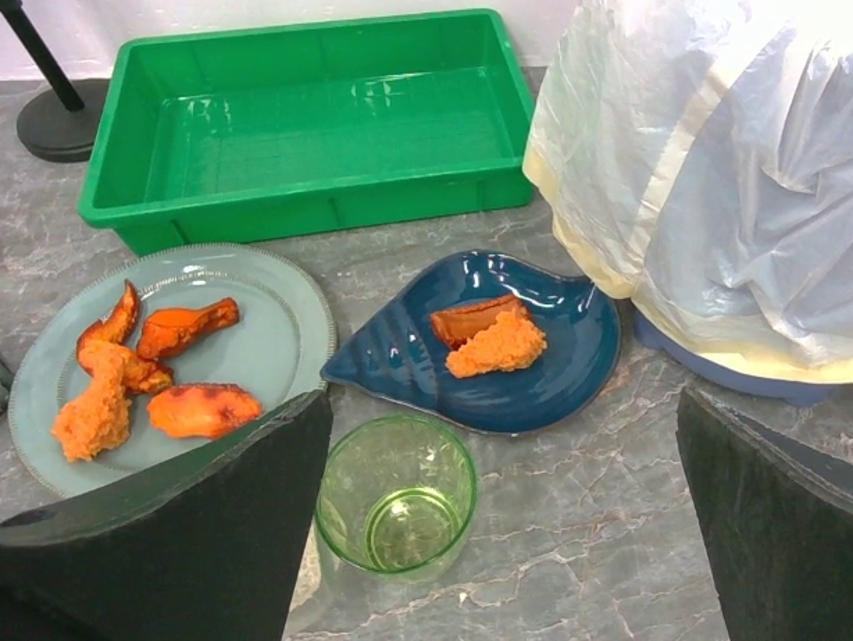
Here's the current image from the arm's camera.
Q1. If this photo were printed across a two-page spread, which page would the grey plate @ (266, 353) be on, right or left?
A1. left

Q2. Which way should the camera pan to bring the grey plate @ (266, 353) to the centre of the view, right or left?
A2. left

